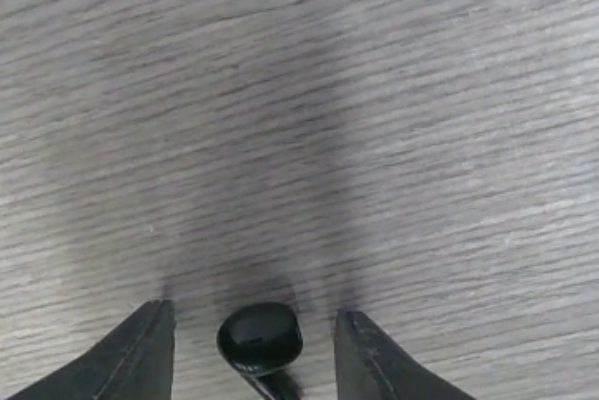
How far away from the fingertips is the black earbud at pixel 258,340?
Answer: The straight-line distance between the gripper tips and the black earbud at pixel 258,340 is 0.003 meters.
